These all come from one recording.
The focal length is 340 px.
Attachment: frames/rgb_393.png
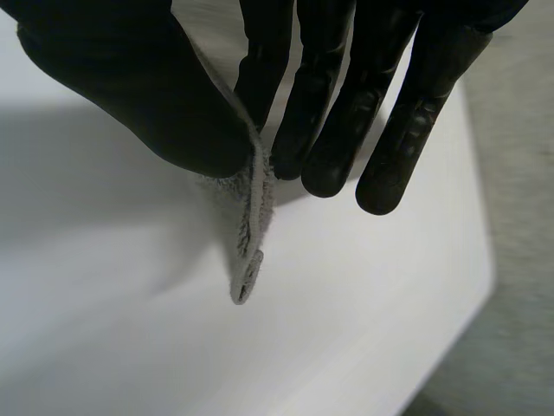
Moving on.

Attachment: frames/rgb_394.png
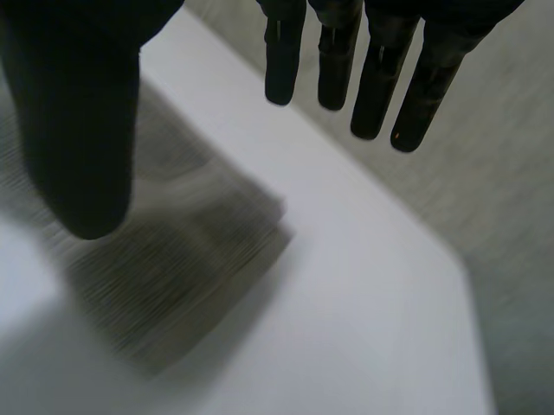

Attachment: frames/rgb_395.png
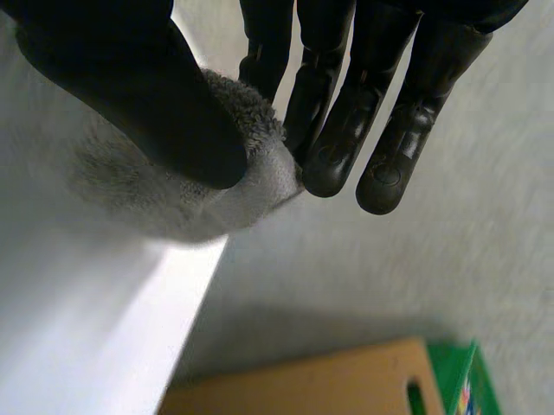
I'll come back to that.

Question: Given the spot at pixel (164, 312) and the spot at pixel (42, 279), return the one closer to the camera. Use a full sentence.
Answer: Of the spot at pixel (164, 312) and the spot at pixel (42, 279), the lower depth value goes to the spot at pixel (42, 279).

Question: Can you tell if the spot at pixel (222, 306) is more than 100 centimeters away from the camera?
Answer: no

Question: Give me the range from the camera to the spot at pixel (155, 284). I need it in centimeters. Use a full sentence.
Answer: The spot at pixel (155, 284) is at a depth of 29.3 centimeters.

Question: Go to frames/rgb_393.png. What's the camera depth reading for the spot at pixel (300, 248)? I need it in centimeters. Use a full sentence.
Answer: The spot at pixel (300, 248) has a depth from the camera of 31.1 centimeters.

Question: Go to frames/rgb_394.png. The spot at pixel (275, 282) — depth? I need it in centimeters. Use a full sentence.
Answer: In camera coordinates, the spot at pixel (275, 282) has a depth of 27.9 centimeters.

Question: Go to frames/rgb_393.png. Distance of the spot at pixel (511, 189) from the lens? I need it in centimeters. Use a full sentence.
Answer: The camera sees the spot at pixel (511, 189) at a depth of 61.1 centimeters.

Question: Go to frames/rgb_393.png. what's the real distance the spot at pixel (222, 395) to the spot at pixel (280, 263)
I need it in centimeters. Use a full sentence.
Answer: The straight-line distance between the spot at pixel (222, 395) and the spot at pixel (280, 263) is 11.1 centimeters.

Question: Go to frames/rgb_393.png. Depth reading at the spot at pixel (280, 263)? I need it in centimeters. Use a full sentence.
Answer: The spot at pixel (280, 263) lies at roughly 29.7 centimeters from the camera.

